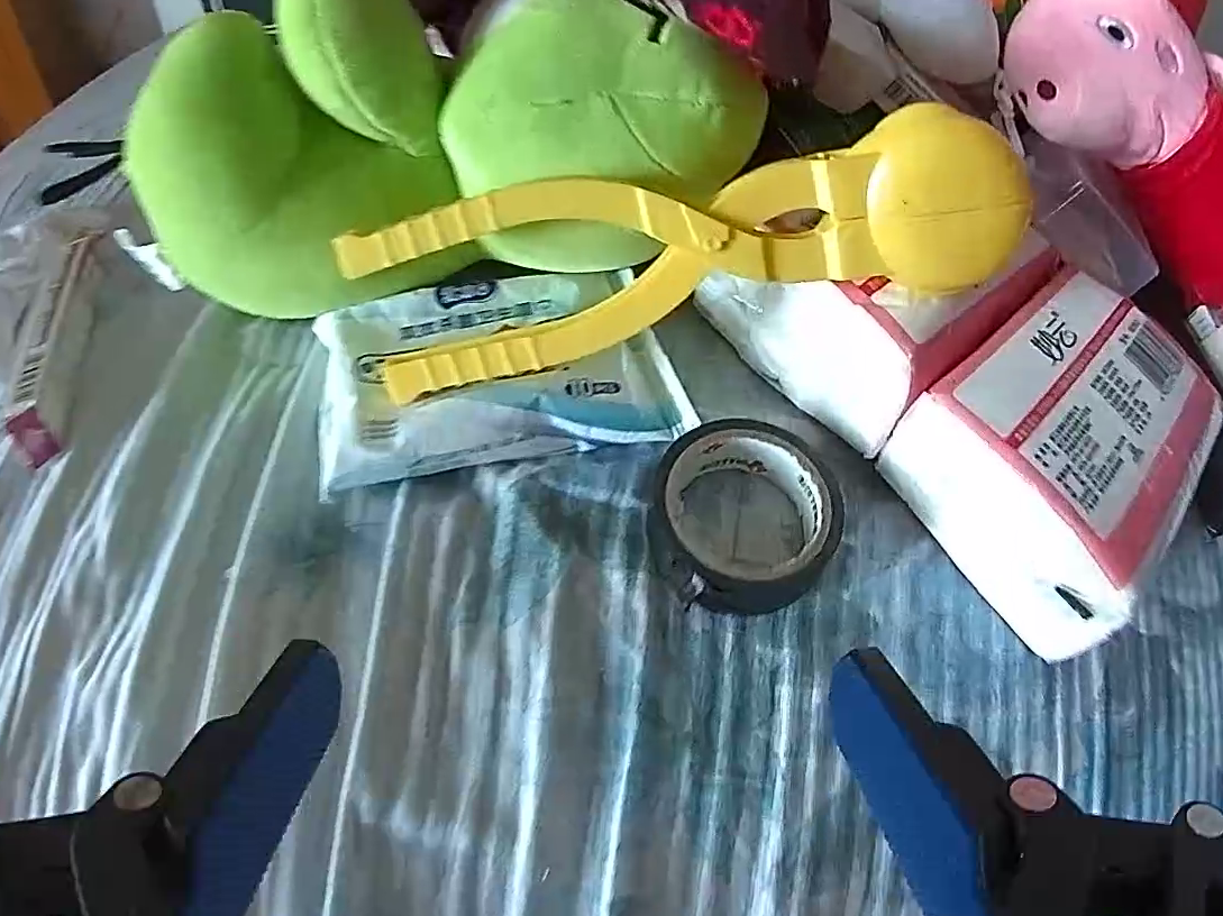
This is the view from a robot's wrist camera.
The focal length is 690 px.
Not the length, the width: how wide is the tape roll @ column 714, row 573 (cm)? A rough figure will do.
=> It's about 5 cm across.
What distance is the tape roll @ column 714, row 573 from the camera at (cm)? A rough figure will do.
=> Its depth is about 18 cm.
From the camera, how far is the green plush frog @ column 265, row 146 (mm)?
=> Maybe 164 mm.
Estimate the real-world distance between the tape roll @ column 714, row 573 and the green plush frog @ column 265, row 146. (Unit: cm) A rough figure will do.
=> Close to 17 cm.
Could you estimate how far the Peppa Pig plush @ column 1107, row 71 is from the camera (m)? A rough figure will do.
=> Roughly 0.16 m.
